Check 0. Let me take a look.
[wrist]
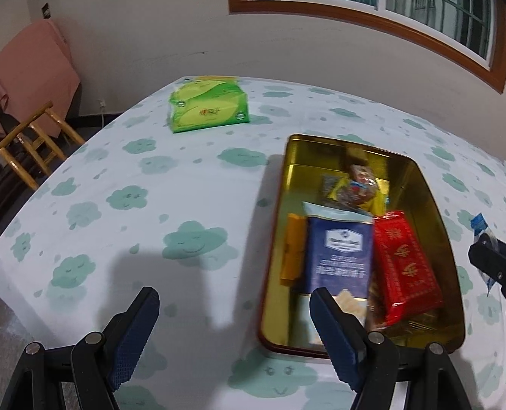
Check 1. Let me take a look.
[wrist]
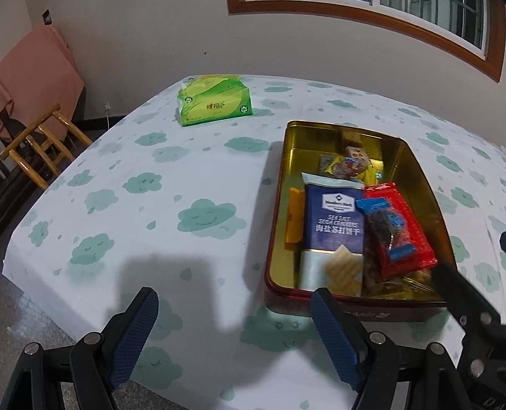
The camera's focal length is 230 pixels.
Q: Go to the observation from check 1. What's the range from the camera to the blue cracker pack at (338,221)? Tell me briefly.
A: Estimated at 18.7 centimeters.
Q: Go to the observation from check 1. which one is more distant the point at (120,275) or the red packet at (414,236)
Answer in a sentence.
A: The point at (120,275) sits farther back.
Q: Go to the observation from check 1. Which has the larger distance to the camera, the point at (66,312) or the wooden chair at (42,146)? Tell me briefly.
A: Probably the wooden chair at (42,146).
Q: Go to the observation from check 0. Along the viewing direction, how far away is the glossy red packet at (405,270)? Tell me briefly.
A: About 15.9 centimeters from the camera.
